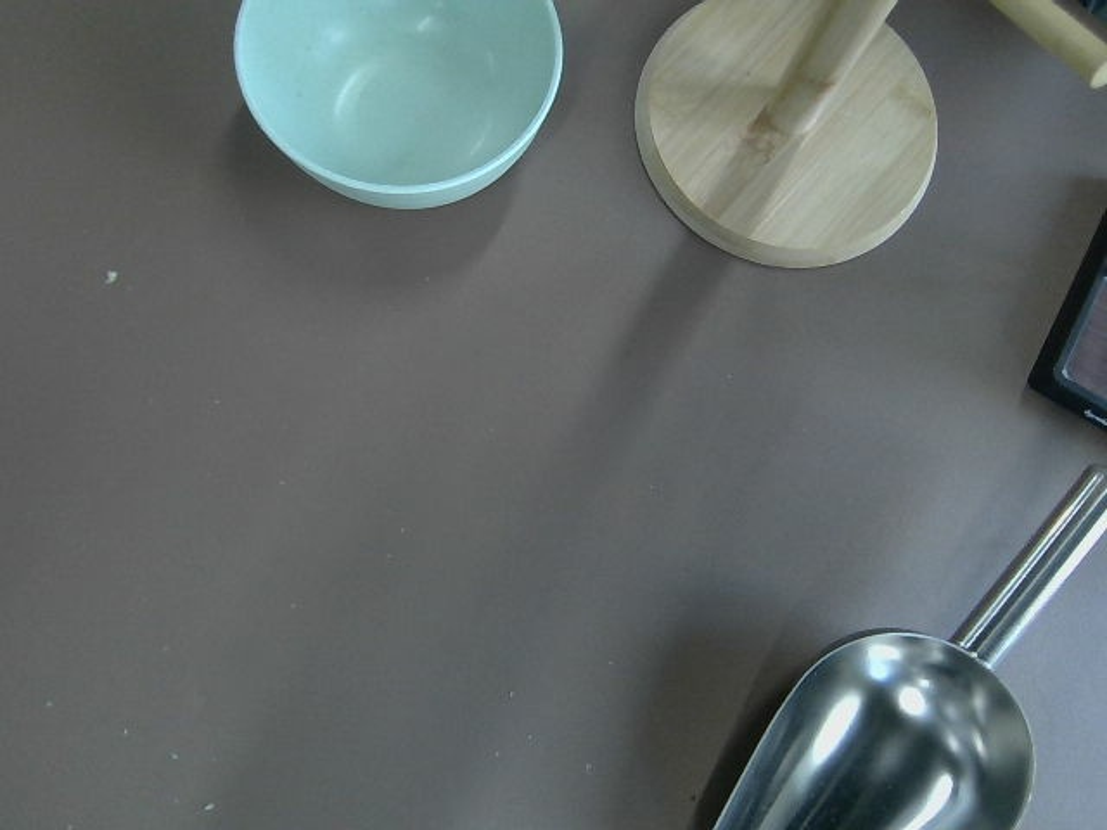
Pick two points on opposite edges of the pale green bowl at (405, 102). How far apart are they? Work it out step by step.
Actual size ~ 12.2 cm
Edges: (248, 103), (550, 103)
Size in pixels = 550 - 248 = 302 px
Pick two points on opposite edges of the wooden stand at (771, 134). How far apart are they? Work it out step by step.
Actual size ~ 14.6 cm
Edges: (637, 134), (934, 134)
Size in pixels = 934 - 637 = 297 px
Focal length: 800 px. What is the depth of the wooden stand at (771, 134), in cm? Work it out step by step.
Distance from the camera = focal length * actual size / size in pixels = 800 * 14.6 / 297 = 39.3 cm
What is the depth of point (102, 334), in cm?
35.3
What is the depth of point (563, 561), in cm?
34.7
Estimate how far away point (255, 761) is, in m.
0.322
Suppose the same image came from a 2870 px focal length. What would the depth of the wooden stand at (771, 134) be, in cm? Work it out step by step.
Distance from the camera = focal length * actual size / size in pixels = 2870 * 14.6 / 297 = 141.1 cm
